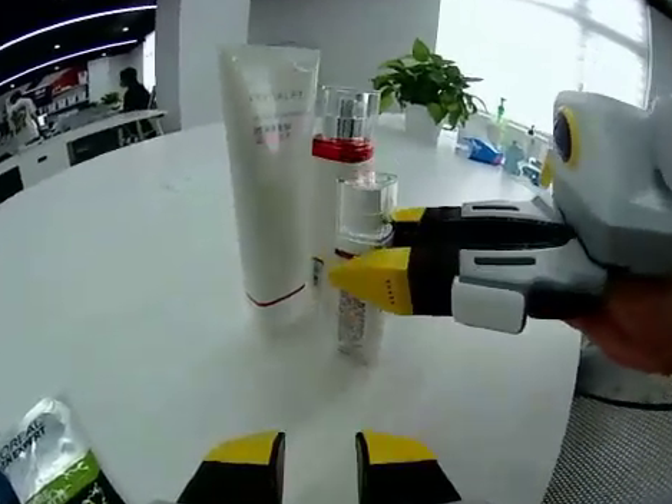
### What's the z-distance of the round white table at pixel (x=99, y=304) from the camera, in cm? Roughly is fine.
Its depth is about 21 centimetres.

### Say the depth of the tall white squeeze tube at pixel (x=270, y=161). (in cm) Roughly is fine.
Around 15 centimetres.

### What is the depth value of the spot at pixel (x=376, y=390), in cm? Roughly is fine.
Estimated at 18 centimetres.

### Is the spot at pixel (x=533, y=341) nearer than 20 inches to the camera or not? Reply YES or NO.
YES

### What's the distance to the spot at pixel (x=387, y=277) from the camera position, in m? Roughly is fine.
0.13 metres from the camera.

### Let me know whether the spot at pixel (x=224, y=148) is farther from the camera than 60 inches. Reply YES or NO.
NO

